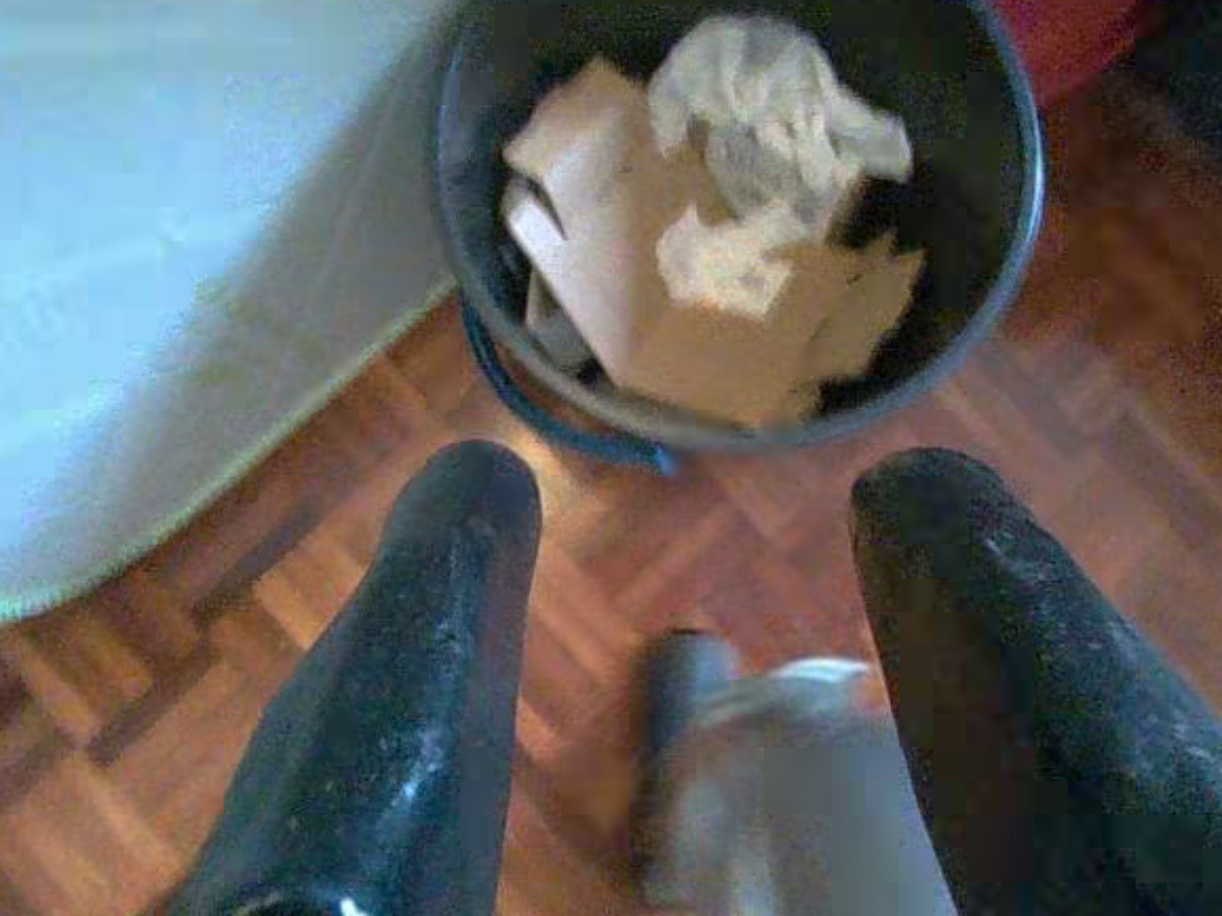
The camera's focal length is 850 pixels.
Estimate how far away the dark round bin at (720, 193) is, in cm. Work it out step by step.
True size ≈ 29.5 cm
Edge pixels: (437, 193), (1041, 193)
Apparent size = 1041 − 437 = 604 px
Distance = focal length × true size ÷ apparent size = 850 × 29.5 ÷ 604 = 41.5 cm
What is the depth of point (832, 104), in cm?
49.7
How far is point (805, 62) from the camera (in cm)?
49.4
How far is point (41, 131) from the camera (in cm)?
29.2
